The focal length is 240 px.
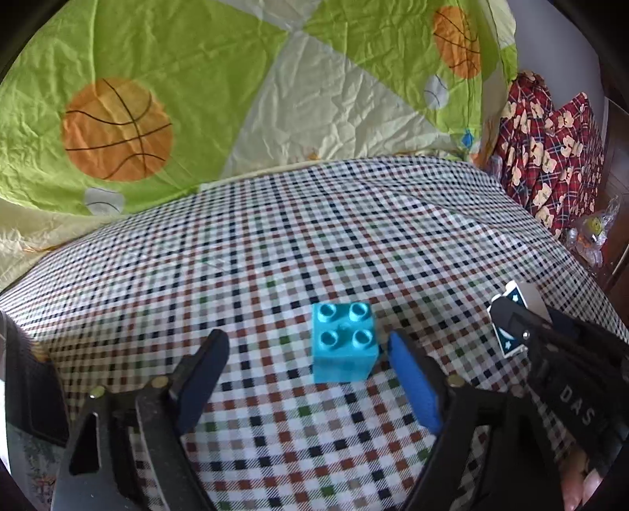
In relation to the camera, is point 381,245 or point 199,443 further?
point 381,245

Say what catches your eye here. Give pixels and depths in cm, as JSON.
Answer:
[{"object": "turquoise studded brick", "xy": [341, 342], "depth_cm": 10.8}, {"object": "checked cloth", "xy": [353, 236], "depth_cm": 22.7}]

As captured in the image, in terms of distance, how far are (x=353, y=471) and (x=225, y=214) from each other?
265mm

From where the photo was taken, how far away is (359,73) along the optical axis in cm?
24.8

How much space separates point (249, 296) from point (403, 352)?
121 millimetres

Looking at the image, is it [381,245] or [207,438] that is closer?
[207,438]

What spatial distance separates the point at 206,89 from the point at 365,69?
0.707ft

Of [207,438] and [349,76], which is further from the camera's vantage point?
[349,76]

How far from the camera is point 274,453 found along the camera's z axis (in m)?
0.100

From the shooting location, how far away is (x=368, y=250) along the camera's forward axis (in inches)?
8.29

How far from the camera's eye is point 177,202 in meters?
0.297

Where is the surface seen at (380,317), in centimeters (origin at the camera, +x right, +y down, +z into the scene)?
(5.1, 3.4, 16.1)

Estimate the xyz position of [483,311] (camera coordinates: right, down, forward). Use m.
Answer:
(0.144, 0.035, 0.156)

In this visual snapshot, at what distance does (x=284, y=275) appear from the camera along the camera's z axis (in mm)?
192

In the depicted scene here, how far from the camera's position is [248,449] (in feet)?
0.329

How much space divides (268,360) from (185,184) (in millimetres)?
274

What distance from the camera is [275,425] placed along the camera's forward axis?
0.366 ft

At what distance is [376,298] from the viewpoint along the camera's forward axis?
0.172 metres
